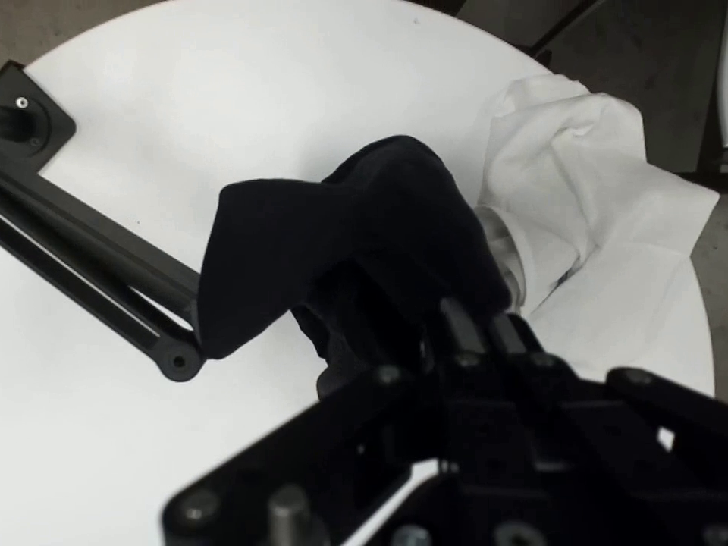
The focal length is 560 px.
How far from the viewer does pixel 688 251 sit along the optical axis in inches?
20.90

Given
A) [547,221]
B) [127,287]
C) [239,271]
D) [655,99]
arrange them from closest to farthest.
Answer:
[239,271]
[127,287]
[547,221]
[655,99]

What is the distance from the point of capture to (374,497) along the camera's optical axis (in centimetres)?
11.8

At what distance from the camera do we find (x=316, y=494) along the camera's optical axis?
9.7 centimetres

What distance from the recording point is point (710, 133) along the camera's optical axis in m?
0.95

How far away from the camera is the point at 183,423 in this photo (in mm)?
583

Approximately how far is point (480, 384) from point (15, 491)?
0.64 m

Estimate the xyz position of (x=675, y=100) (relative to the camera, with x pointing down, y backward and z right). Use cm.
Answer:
(-40.2, -129.2, 72.4)

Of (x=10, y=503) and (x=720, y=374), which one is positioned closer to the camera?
(x=10, y=503)

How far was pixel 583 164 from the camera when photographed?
0.52 m

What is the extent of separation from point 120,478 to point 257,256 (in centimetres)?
53.4

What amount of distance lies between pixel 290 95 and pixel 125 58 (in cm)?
16.0

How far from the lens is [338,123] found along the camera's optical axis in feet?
1.79

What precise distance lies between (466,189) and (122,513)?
0.50 m

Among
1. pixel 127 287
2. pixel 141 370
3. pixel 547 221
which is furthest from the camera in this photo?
pixel 141 370

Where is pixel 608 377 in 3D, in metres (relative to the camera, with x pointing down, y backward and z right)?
(0.023, -0.125, 0.055)

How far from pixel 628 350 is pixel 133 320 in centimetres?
46.3

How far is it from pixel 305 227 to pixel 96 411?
52.1 centimetres

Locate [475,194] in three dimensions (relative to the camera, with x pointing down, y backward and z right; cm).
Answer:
(-7.9, -55.7, 11.2)

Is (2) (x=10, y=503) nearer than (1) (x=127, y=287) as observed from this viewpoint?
No

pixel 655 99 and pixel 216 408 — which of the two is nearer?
pixel 216 408

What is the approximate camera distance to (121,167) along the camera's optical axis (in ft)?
1.80

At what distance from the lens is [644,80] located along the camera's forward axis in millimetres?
1285
